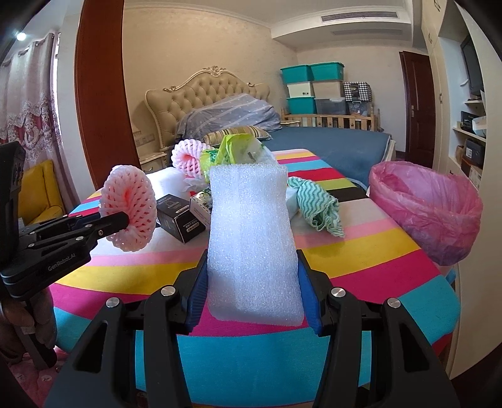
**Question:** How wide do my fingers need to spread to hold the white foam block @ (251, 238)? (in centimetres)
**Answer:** 5.5 cm

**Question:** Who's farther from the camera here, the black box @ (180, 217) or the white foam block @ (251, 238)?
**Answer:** the black box

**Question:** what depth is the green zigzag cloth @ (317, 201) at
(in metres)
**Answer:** 0.217 m

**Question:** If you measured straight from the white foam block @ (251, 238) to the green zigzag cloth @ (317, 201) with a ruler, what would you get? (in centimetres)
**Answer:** 12.6 cm

